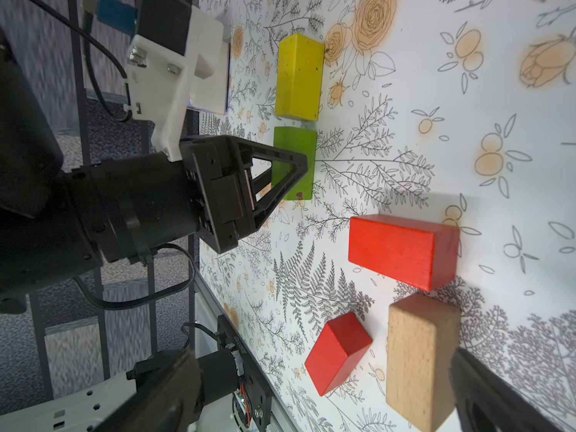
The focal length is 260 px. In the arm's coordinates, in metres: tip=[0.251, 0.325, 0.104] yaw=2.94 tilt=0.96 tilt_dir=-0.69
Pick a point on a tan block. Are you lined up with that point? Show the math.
Tan block: at (423, 320)
Where the gripper would land, going straight down: (426, 311)
Error right in the image ~ 0.002 m
Error up in the image ~ -0.003 m
Image right, in the arm's axes = (cos(yaw), sin(yaw)) = (cos(2.94), sin(2.94)) = (-0.980, 0.200)
Image up, in the arm's axes = (-sin(yaw), cos(yaw)) = (-0.200, -0.980)
Move = error right * image right + error up * image up = 0.002 * (-0.980, 0.200) + (-0.003) * (-0.200, -0.980) = (-0.001, 0.003) m
Target = tip + move = (0.251, 0.325) + (-0.001, 0.003) = (0.250, 0.328) m
Length of the move = sqrt((-0.001)**2 + 0.003**2) = 0.003 m
Lined up (within 0.02 m)? 0.003 < 0.02, so yes
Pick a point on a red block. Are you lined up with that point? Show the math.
Red block: at (407, 250)
Where the gripper would land, going straight down: (426, 311)
Error right in the image ~ -0.008 m
Error up in the image ~ 0.031 m
Image right, in the arm's axes = (cos(yaw), sin(yaw)) = (cos(2.94), sin(2.94)) = (-0.980, 0.200)
Image up, in the arm's axes = (-sin(yaw), cos(yaw)) = (-0.200, -0.980)
Move = error right * image right + error up * image up = -0.008 * (-0.980, 0.200) + 0.031 * (-0.200, -0.980) = (0.002, -0.032) m
Target = tip + move = (0.251, 0.325) + (0.002, -0.032) = (0.253, 0.293) m
Length of the move = sqrt(0.002**2 + (-0.032)**2) = 0.032 m
Lined up (within 0.02 m)? 0.032 >= 0.02, so no
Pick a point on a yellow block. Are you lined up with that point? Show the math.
Yellow block: at (300, 51)
Where the gripper would land, going straight down: (426, 311)
Error right in the image ~ -0.113 m
Error up in the image ~ 0.169 m
Image right, in the arm's axes = (cos(yaw), sin(yaw)) = (cos(2.94), sin(2.94)) = (-0.980, 0.200)
Image up, in the arm's axes = (-sin(yaw), cos(yaw)) = (-0.200, -0.980)
Move = error right * image right + error up * image up = -0.113 * (-0.980, 0.200) + 0.169 * (-0.200, -0.980) = (0.077, -0.188) m
Target = tip + move = (0.251, 0.325) + (0.077, -0.188) = (0.328, 0.137) m
Length of the move = sqrt(0.077**2 + (-0.188)**2) = 0.203 m
Lined up (within 0.02 m)? 0.203 >= 0.02, so no
